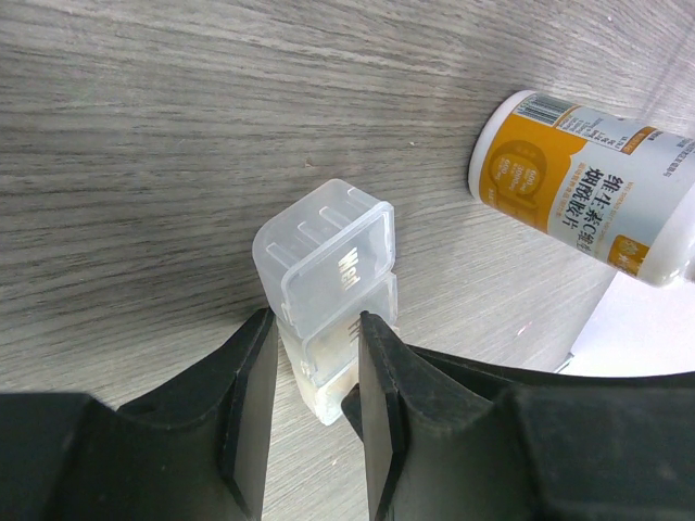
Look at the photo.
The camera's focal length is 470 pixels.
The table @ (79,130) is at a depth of 85 millimeters.
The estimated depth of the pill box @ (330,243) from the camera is 119 millimeters.
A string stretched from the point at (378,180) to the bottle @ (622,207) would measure 81 millimeters.
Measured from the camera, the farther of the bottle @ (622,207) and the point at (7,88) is the bottle @ (622,207).
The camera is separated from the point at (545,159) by 172 millimeters.
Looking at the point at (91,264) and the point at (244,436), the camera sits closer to the point at (244,436).
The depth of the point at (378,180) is 158 millimeters.
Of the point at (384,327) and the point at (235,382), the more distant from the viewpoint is the point at (384,327).
